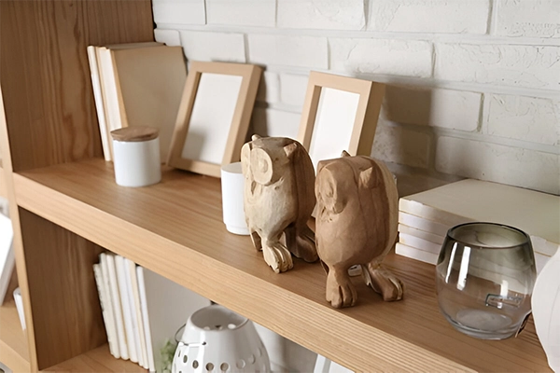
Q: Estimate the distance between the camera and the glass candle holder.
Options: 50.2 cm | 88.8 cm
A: 88.8 cm
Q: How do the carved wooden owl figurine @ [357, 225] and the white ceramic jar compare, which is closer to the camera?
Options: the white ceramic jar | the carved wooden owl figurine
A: the carved wooden owl figurine
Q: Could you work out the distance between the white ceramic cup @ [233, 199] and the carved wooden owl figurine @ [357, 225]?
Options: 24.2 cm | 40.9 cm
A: 24.2 cm
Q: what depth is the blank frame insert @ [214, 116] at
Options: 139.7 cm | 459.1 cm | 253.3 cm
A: 139.7 cm
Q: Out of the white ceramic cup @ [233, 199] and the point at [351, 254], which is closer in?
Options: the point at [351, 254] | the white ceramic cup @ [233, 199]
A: the point at [351, 254]
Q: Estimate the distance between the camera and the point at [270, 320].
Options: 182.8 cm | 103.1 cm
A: 103.1 cm
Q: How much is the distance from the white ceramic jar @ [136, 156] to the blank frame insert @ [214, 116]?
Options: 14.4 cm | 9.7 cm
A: 14.4 cm
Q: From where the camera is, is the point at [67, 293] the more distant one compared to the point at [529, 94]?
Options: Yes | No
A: Yes
